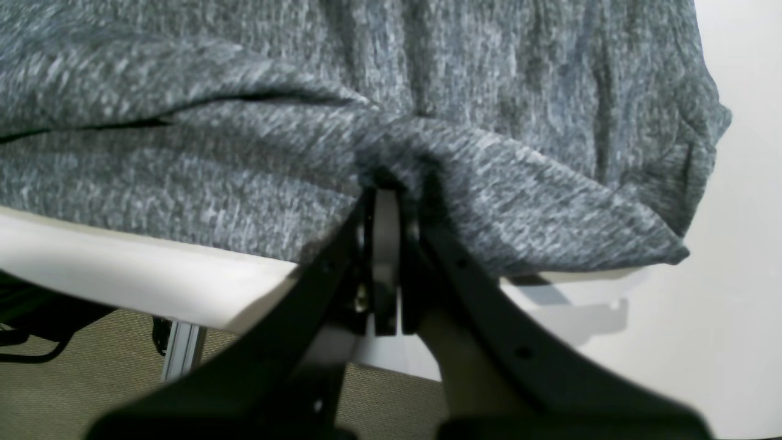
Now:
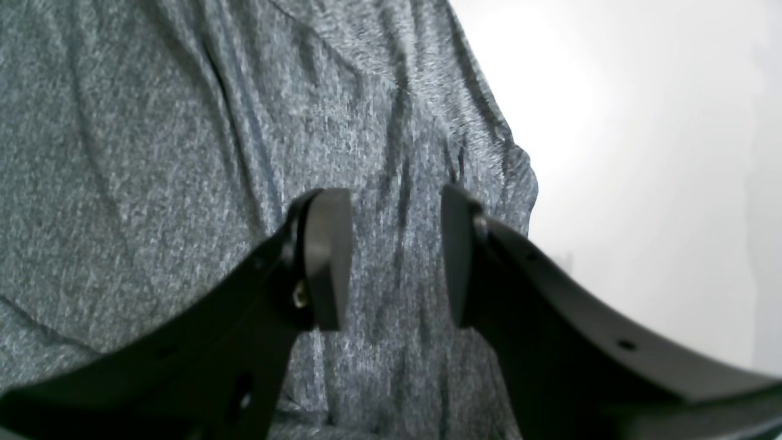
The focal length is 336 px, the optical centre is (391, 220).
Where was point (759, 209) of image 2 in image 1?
out of view
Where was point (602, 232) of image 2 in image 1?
out of view
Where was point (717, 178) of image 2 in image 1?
out of view
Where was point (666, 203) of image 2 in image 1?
out of view
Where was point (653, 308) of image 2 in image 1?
out of view
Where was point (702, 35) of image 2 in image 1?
out of view
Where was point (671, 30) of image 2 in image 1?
out of view
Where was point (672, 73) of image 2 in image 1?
out of view
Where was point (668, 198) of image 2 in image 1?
out of view
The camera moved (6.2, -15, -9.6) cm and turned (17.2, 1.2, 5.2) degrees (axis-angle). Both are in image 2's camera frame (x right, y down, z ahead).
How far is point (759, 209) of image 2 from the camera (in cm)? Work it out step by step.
In image 1: out of view, so can't triangulate
Depth by eye ≈ 27.5 cm
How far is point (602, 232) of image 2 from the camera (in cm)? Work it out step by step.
In image 1: out of view, so can't triangulate
Depth by eye ≈ 26.1 cm
